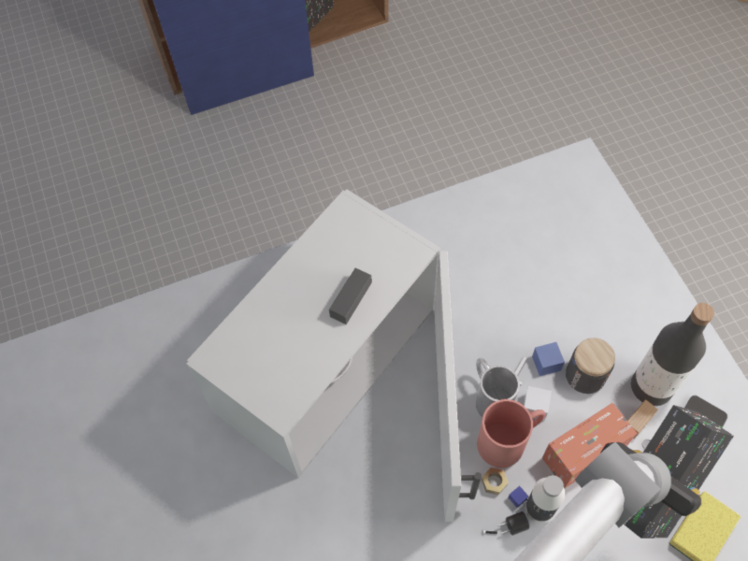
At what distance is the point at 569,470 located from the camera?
141.6 cm

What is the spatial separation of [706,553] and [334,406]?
0.66 metres

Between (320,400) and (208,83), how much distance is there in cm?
136.3

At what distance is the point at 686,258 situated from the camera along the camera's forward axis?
94.64 inches

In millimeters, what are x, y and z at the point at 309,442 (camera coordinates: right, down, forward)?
(-111, 281, 1522)

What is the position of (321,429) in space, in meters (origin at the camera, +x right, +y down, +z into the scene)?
(-0.092, 0.261, 1.533)

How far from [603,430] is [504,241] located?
1.437 ft

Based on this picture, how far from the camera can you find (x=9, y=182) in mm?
2580

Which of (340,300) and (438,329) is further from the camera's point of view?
(438,329)

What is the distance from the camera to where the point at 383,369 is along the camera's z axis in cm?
158.3

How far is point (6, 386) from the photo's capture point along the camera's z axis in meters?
1.60

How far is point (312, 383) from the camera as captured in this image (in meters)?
1.34

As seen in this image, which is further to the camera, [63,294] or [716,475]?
[63,294]

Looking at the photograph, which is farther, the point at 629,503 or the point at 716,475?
the point at 716,475

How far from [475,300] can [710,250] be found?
1.06 m

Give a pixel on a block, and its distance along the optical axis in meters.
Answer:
(642,416), 1.504 meters

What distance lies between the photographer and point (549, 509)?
1.37m

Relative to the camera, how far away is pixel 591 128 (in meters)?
2.62
